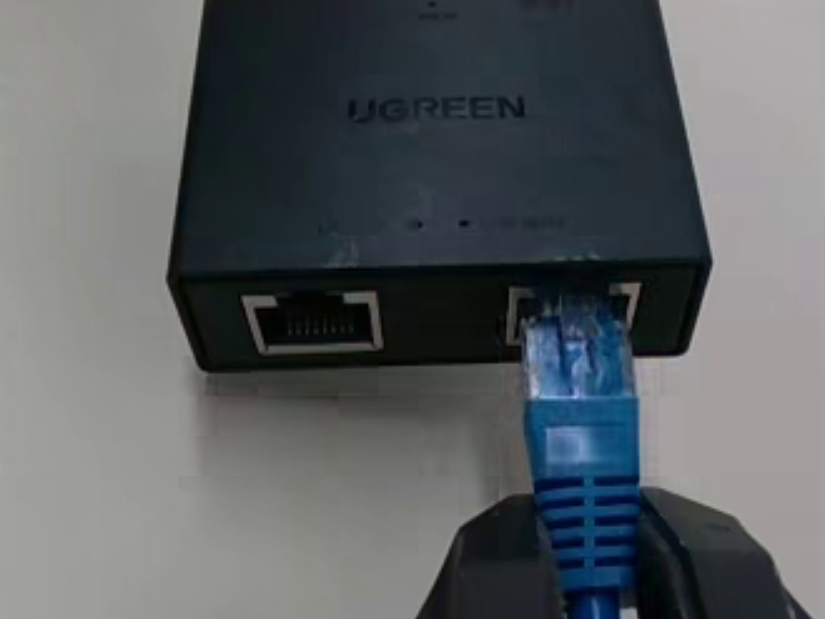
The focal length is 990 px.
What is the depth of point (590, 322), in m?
0.105
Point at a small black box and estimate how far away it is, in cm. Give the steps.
Location: (425, 154)
Edges: (183, 180), (691, 162)
Span in the image = sqrt((691 - 183)^2 + (180 - 162)^2) = 508 px
Real span ≈ 5.6 cm
Distance = focal length * real span / span in the image = 990 * 5.6 / 508 = 10.9 cm
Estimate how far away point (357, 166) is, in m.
0.107
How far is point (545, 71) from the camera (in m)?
0.116
